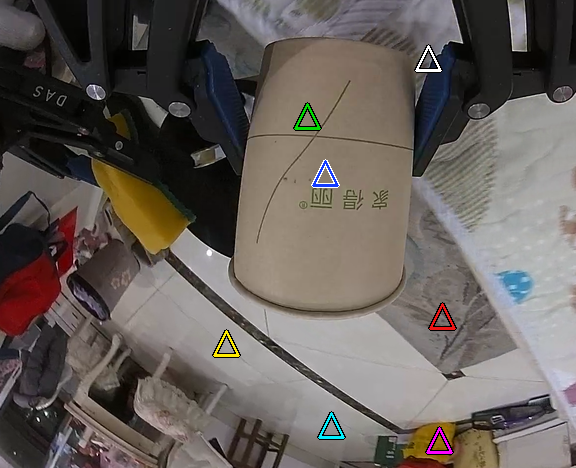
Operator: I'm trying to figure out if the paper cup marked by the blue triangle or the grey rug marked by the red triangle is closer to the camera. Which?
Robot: paper cup
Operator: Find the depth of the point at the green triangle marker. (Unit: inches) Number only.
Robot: 3.3
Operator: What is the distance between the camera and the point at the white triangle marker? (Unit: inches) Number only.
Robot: 4.3
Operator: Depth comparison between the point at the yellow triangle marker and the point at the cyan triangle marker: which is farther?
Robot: point at the cyan triangle marker
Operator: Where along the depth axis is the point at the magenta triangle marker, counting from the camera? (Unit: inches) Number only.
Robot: 48.9
